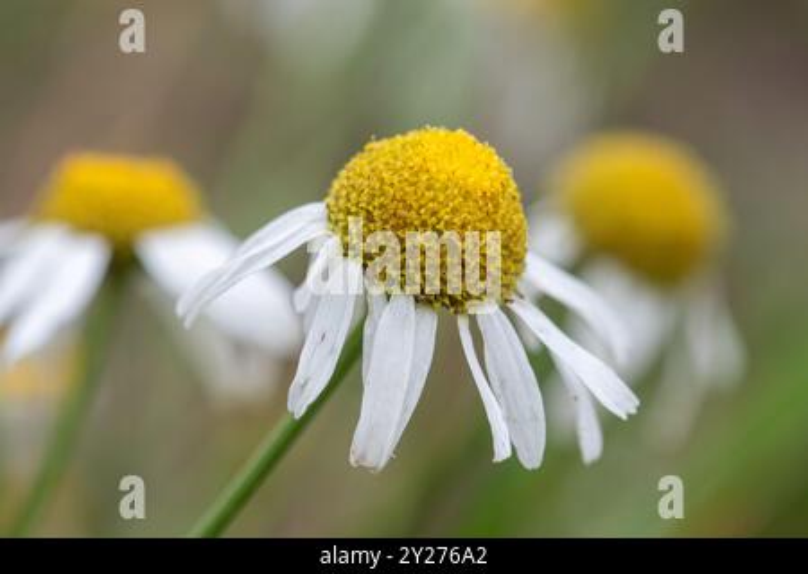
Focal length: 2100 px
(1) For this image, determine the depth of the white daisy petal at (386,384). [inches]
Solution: 3 in
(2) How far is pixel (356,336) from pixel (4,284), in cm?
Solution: 3 cm
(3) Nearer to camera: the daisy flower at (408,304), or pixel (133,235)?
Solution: The daisy flower at (408,304)
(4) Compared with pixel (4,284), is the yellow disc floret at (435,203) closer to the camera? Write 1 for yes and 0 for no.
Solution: 1
